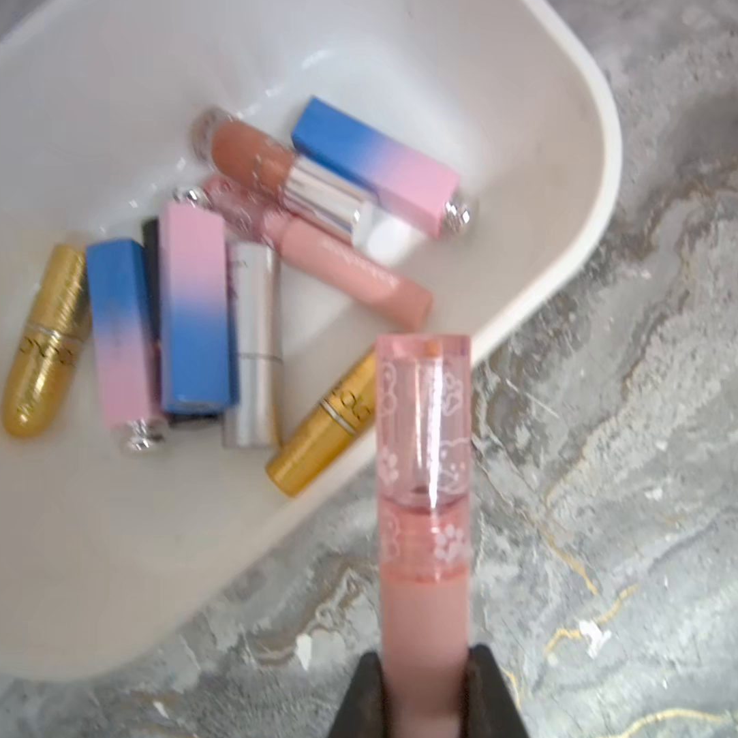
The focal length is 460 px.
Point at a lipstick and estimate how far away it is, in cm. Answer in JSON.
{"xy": [307, 249], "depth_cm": 17.9}
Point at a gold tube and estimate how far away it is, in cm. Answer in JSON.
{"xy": [57, 326], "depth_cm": 18.2}
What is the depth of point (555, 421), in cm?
19.2
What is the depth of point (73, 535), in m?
0.181
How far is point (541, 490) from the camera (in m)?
0.189
